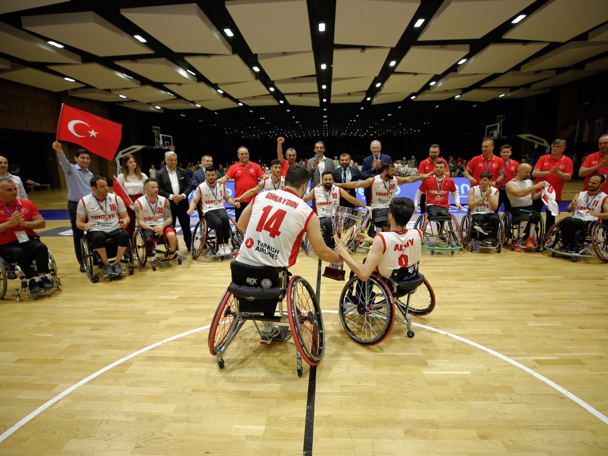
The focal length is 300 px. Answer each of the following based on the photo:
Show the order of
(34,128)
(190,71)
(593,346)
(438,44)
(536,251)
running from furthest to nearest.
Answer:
(34,128) > (190,71) > (438,44) > (536,251) > (593,346)

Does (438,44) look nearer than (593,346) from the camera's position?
No

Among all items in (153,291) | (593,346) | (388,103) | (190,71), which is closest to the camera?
(593,346)

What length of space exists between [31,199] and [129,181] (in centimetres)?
1035

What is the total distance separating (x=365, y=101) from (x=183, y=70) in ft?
29.7

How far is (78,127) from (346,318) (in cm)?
385

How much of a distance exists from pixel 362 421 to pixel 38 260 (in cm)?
385

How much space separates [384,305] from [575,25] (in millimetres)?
8195

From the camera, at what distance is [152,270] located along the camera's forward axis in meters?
4.30

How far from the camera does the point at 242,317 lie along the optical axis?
2147 millimetres

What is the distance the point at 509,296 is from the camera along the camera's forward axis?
314 centimetres

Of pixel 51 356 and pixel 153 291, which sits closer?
pixel 51 356

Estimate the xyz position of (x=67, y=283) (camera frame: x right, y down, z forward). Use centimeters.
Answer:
(-299, 71, 381)

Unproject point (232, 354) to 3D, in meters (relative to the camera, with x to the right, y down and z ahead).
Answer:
(-0.56, 0.99, 2.34)

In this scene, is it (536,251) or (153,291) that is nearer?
(153,291)

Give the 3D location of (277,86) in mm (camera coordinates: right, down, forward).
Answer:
(-1038, -5581, 11791)

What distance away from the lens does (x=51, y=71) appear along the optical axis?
959 cm

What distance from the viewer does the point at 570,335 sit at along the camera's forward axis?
242 cm

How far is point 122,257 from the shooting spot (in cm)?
426

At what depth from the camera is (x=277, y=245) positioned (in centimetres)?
196

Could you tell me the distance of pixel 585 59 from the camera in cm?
929

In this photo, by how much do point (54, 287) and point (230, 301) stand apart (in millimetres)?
2650

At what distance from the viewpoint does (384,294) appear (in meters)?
2.29
